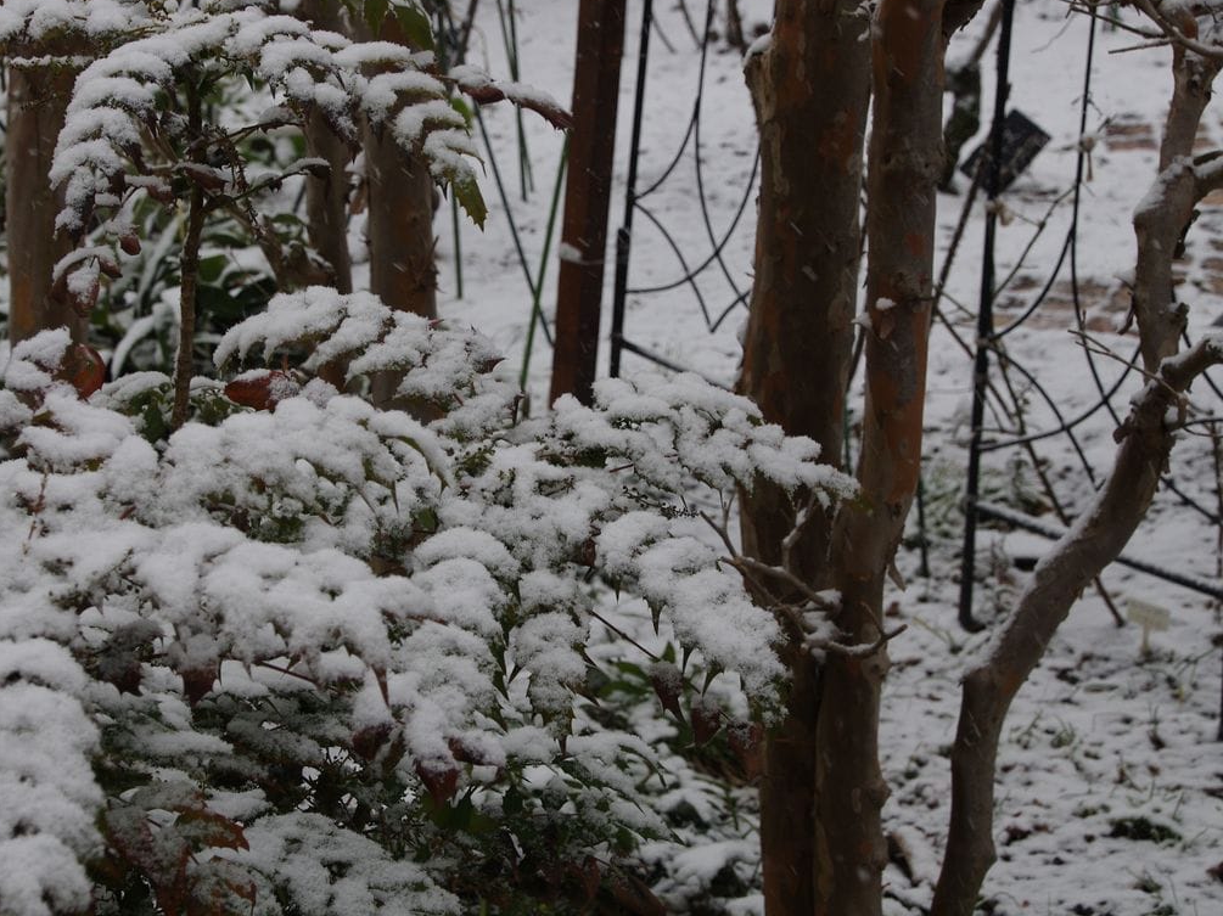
- What's the camera depth reading for the thin tree trunk located at (327, 183), in metres? Roughly is fine.
- 2.9 meters
- Quick one: the spot at pixel (585, 284) nearer the lens than the spot at pixel (769, 302)? (yes/no)
- no
- Please tell me the depth of the black metal rod located at (982, 313) as seen from the camera. Use metres. Roughly is fine.
- 3.2 meters
- How far away from the viewer does the spot at pixel (1216, 741) sit, in metres? Roughly is fine.
- 3.0 meters
- Please tell me the depth of the spot at pixel (702, 456) as seen from the camera. Use metres. Roughly is fine.
- 2.1 meters
